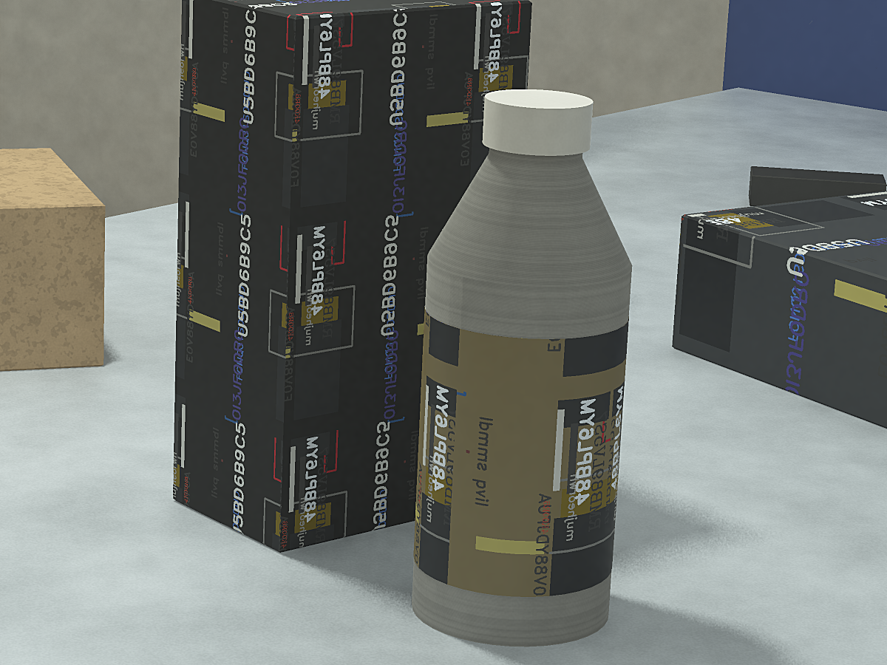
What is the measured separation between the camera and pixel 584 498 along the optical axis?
697 mm

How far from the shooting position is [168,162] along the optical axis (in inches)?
193.35

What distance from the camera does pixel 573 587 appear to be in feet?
2.305

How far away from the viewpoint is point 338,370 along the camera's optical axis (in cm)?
76.3

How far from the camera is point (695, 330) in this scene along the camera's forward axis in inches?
39.42

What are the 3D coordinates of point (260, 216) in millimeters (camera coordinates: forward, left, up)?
(748, 55, 35)

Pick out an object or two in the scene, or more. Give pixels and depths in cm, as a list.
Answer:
- block (807, 185): 128.3 cm

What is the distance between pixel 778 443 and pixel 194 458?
0.737 feet

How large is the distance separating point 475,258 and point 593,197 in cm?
3.8

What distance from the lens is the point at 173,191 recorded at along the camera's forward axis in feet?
16.152

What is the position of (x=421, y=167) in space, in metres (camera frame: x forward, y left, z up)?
(0.766, 0.007, 0.051)

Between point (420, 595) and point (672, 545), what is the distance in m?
0.107

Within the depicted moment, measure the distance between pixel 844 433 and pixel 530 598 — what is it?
25.0 cm

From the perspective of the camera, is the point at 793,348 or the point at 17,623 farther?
the point at 793,348

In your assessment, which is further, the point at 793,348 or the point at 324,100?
the point at 793,348

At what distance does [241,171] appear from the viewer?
0.753 m

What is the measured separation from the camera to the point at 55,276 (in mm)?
936

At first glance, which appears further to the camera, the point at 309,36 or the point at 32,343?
the point at 32,343
